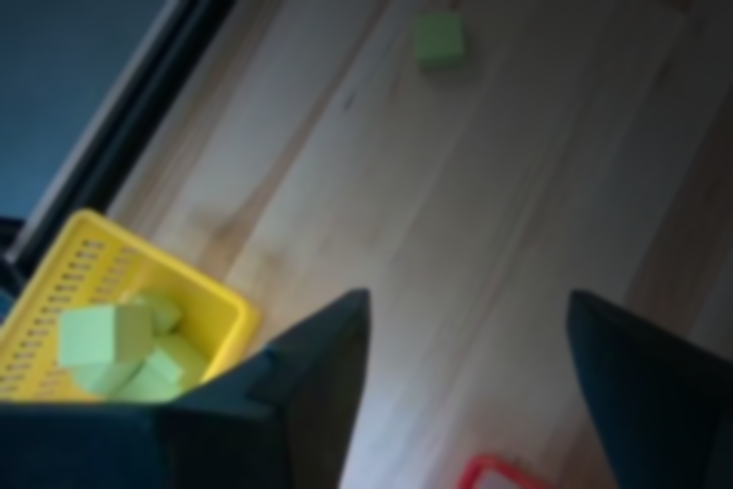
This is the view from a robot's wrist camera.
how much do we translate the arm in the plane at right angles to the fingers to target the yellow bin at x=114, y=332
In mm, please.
Move 174 mm left and 73 mm down to align with the yellow bin at x=114, y=332.
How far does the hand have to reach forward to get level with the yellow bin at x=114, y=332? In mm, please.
Estimated 109 mm.
